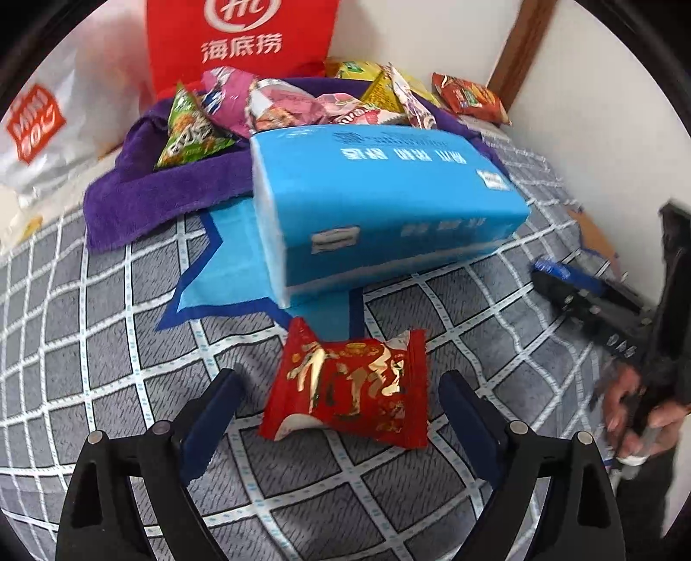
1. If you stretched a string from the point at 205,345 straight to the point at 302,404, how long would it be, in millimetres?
Around 58 millimetres
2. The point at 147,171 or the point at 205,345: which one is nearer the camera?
The point at 205,345
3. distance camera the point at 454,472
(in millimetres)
Around 96 millimetres
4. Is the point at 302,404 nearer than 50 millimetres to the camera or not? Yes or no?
No
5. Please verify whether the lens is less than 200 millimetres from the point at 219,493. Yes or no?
Yes
